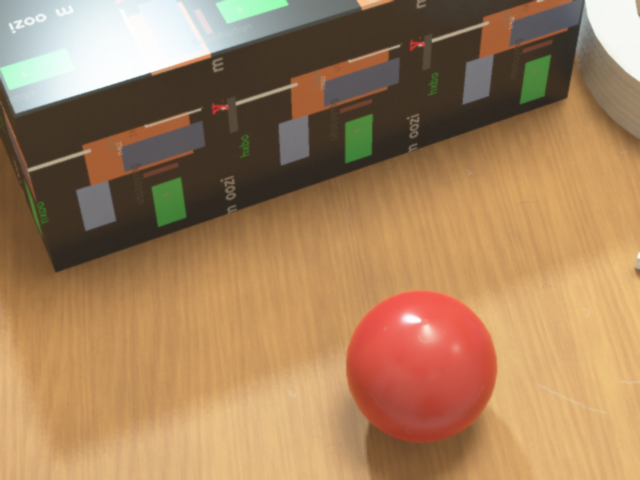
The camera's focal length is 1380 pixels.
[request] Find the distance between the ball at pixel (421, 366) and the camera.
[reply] Its depth is about 0.369 metres.
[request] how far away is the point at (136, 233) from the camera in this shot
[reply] Close to 0.442 metres.
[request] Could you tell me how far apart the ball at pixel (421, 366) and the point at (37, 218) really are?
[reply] Best guess: 0.139 metres.
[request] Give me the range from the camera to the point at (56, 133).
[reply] The point at (56, 133) sits about 0.395 metres away.
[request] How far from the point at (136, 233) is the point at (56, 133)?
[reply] 0.057 metres or so.
